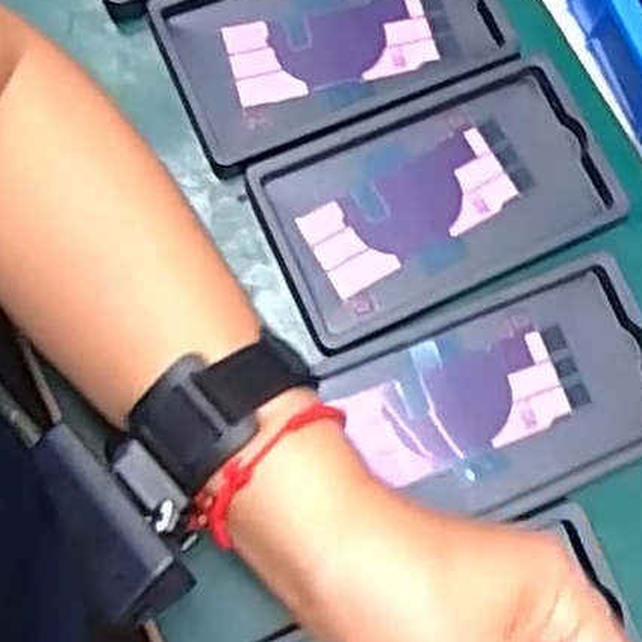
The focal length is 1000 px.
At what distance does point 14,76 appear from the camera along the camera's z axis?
0.36 meters

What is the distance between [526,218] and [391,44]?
10.9 centimetres

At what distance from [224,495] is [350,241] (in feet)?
0.53

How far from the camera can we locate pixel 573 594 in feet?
1.06

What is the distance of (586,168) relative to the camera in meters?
0.46

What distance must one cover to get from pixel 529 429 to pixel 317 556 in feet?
0.53

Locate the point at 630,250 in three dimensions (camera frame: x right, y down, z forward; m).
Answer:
(0.147, -0.033, 0.458)

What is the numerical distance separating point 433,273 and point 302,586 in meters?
0.18

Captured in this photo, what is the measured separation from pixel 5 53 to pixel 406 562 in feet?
0.73

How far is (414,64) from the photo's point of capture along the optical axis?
47.6 cm

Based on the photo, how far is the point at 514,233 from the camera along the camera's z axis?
45.9 centimetres

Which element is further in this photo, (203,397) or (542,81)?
(542,81)

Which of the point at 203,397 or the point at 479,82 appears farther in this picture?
the point at 479,82

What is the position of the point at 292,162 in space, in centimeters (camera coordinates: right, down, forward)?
(-1.2, -7.3, 45.4)

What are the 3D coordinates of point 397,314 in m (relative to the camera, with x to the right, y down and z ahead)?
(0.035, -0.004, 0.452)

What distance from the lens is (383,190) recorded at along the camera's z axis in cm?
46.6

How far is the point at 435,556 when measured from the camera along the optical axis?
1.023 ft

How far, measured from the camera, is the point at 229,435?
33.1 cm

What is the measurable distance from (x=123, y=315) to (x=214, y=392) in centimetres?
4.4

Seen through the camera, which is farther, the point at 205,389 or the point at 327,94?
the point at 327,94

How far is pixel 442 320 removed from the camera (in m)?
0.45
